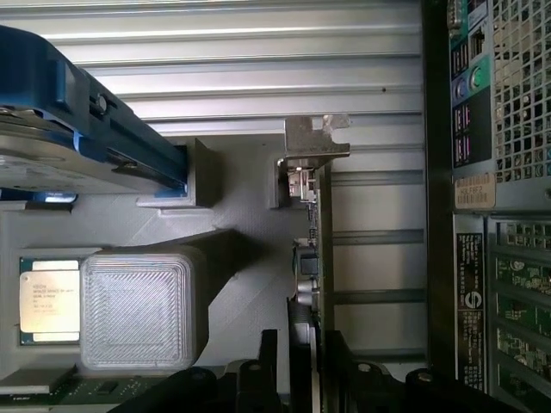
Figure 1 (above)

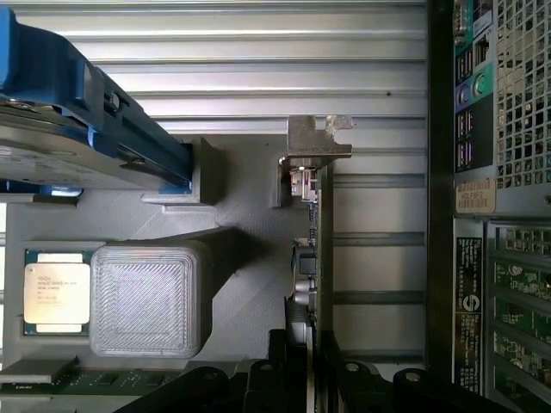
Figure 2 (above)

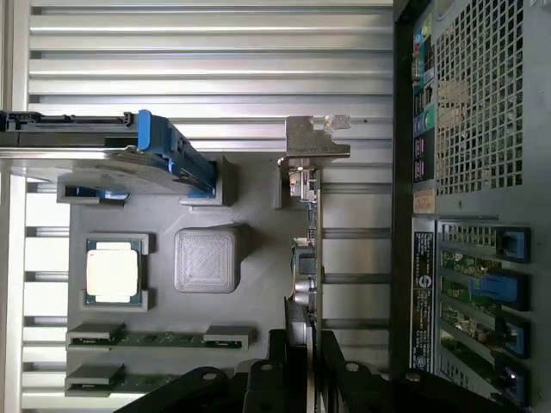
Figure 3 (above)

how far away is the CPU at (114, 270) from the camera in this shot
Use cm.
~27.6 cm
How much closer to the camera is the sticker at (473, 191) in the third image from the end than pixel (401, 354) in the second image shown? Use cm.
4.3 cm
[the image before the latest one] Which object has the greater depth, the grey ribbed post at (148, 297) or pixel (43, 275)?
pixel (43, 275)
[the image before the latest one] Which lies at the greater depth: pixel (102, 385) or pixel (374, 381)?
pixel (102, 385)
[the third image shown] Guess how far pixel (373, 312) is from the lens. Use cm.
~29.4 cm
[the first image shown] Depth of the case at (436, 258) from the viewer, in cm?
~20.6 cm
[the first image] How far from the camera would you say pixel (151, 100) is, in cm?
~23.0 cm
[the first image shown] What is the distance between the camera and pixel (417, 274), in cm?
~22.5 cm
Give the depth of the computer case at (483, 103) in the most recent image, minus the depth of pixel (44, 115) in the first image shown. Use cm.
10.6 cm
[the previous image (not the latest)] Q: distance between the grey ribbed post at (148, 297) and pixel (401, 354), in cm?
~20.0 cm
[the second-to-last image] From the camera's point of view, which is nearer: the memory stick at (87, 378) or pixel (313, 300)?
pixel (313, 300)
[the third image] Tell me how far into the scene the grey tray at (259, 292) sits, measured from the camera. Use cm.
~28.9 cm
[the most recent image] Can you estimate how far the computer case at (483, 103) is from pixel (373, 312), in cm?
~18.7 cm
